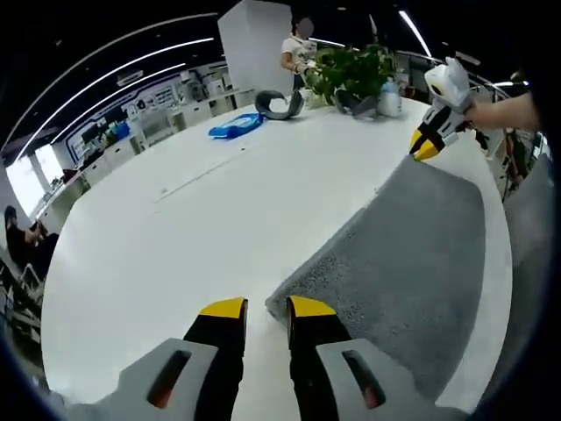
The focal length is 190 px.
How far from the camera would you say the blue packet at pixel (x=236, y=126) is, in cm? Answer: The range from the camera to the blue packet at pixel (x=236, y=126) is 48.7 cm.
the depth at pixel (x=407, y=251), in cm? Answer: From the viewpoint of this photo, pixel (x=407, y=251) is 15.0 cm away.
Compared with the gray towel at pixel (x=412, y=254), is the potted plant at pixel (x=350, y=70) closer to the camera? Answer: nope
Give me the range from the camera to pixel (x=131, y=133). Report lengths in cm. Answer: The camera is separated from pixel (x=131, y=133) by 202.8 cm.
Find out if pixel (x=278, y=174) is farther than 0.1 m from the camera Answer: yep
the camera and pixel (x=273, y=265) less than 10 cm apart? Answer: nope
